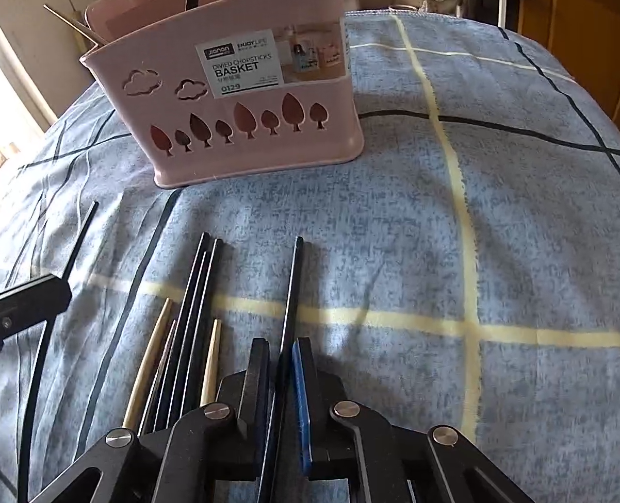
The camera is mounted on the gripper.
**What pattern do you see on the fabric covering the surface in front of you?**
Yellow and dark crossing lines on mottled blue

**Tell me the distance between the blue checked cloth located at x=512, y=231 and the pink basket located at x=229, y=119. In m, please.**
0.165

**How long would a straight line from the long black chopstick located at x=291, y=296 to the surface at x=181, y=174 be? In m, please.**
0.120

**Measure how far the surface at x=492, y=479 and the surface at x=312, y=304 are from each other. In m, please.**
0.101

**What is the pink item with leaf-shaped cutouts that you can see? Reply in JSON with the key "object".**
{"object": "chopsticks basket"}

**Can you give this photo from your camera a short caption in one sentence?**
A black gripper reaches toward chopsticks laid out on a blue cloth in front of a pink basket.

